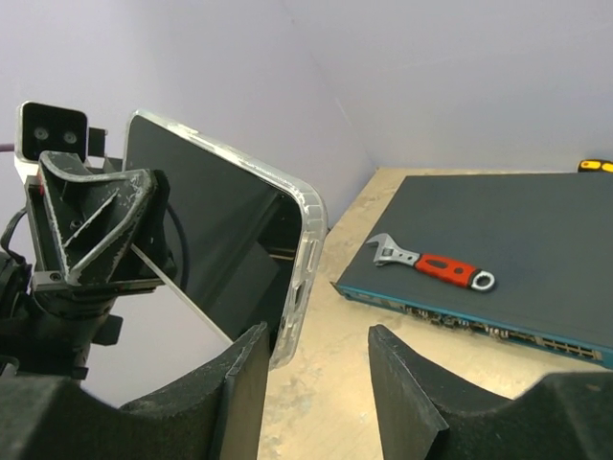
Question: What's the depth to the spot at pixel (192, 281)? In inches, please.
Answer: roughly 7.5 inches

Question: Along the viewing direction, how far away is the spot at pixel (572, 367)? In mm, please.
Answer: roughly 481 millimeters

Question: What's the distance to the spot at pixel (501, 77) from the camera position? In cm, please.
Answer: roughly 65.4 centimeters

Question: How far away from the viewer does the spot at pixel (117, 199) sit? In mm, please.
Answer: roughly 230 millimeters

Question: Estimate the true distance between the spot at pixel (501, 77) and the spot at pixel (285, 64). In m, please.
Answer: roughly 0.424 meters

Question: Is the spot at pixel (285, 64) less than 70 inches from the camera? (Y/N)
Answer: Y

